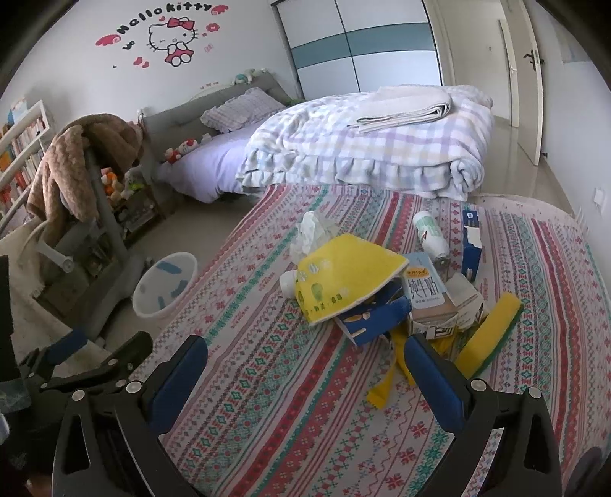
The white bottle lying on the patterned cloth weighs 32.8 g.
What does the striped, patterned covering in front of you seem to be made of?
It seems to be made of woven or printed fabric.

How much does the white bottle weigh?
The white bottle weighs 32.8 g.

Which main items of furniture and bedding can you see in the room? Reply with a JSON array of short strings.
["bed", "pillow", "checked bedspread", "wardrobe", "bookshelf"]

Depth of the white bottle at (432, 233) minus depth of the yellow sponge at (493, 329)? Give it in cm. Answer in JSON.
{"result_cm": 14}

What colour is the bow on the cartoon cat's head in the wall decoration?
The bow is red.

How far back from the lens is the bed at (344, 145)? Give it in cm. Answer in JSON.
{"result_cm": 43}

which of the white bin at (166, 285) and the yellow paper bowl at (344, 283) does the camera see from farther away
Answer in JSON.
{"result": "white bin"}

